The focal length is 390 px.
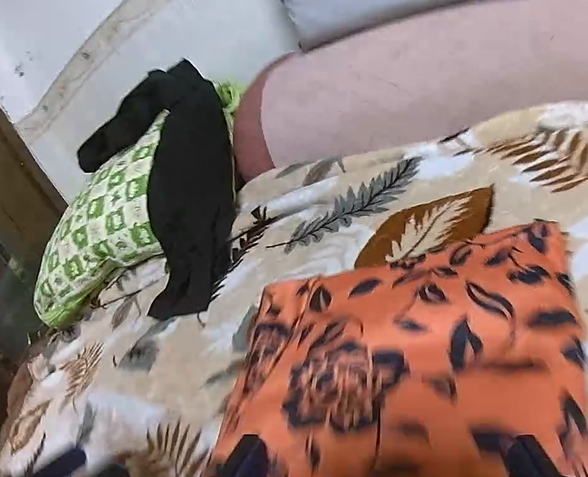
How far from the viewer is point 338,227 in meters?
0.462

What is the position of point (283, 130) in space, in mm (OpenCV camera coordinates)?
(-22, -171, 601)

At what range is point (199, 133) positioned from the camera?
0.631 meters

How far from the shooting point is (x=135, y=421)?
369 mm

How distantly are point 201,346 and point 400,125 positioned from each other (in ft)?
1.246

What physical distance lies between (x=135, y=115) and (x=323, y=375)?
65.8 centimetres

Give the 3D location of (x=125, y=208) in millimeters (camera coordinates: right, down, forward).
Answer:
(-273, -61, 589)

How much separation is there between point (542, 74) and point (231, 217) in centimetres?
47.2

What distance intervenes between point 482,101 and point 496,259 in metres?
0.311

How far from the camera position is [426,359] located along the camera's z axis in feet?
0.666

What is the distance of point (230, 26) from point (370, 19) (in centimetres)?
36.7

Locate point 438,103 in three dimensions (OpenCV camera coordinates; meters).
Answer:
(0.180, -0.190, 0.480)

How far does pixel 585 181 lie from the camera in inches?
12.58

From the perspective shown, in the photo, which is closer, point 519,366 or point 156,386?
point 519,366

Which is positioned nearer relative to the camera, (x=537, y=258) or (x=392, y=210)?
(x=537, y=258)

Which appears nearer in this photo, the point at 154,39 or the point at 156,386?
the point at 156,386

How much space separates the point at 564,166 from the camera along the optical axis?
351 mm

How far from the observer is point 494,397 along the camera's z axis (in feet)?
0.532

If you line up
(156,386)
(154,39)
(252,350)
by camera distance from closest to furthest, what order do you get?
(252,350) < (156,386) < (154,39)

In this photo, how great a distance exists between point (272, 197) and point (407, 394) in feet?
1.367

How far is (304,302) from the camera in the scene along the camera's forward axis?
28.9cm

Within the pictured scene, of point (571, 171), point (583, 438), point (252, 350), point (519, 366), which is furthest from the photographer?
point (571, 171)

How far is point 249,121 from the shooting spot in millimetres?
645
